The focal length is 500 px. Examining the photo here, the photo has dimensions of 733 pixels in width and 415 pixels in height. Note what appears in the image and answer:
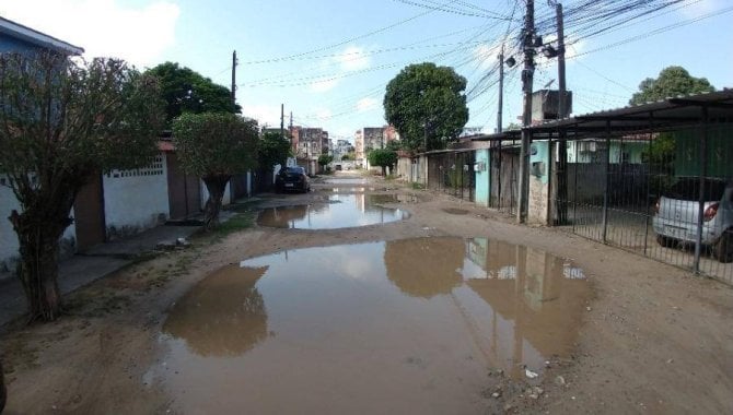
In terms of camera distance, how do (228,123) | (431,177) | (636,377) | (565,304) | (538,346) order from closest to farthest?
1. (636,377)
2. (538,346)
3. (565,304)
4. (228,123)
5. (431,177)

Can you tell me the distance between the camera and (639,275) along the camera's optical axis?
332 inches

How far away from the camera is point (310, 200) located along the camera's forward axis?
80.6 ft

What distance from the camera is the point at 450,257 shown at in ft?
34.3

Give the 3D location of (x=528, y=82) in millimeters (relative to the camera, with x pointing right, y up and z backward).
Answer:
(5083, 3919, -15648)

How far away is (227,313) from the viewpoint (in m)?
6.81

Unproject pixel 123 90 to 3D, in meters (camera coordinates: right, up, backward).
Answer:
(-3.21, 1.55, -6.61)

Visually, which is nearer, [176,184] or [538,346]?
[538,346]

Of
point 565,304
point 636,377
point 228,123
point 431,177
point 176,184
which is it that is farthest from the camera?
point 431,177

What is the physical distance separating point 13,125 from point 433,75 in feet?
111

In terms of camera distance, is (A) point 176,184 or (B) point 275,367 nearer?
(B) point 275,367

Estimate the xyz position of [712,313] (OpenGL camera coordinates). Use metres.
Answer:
(4.38, -1.35, -6.33)

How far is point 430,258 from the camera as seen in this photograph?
10.4 m

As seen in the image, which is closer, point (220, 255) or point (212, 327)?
point (212, 327)

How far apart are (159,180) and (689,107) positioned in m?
13.3

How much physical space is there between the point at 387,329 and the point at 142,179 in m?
10.0

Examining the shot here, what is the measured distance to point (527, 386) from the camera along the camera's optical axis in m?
4.50

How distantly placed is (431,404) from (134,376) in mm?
2843

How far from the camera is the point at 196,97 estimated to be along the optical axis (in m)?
28.1

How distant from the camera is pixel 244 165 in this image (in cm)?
1399

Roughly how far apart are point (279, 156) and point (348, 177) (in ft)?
92.2

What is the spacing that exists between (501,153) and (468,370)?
51.7 ft

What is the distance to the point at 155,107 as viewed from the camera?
7.18 meters
